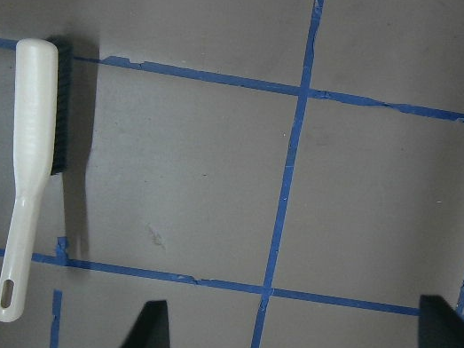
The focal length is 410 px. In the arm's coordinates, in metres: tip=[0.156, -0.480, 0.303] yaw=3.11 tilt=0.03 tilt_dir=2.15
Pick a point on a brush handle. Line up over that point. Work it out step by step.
Brush handle: at (36, 54)
Where the gripper would land: (267, 173)
Error right in the image ≈ -0.218 m
Error up in the image ≈ 0.130 m
Image right, in the arm's axes = (cos(yaw), sin(yaw)) = (cos(3.11), sin(3.11)) = (-1.000, 0.032)
Image up, in the arm's axes = (-sin(yaw), cos(yaw)) = (-0.032, -1.000)
Move = error right · image right + error up · image up = -0.218 · (-1.000, 0.032) + 0.130 · (-0.032, -1.000) = (0.214, -0.137) m
Target = tip + move = (0.156, -0.480) + (0.214, -0.137) = (0.370, -0.617) m
Length of the move = √(0.214² + (-0.137)²) = 0.254 m
Lined up already (within 0.02 m)? 0.254 ≥ 0.02, so no
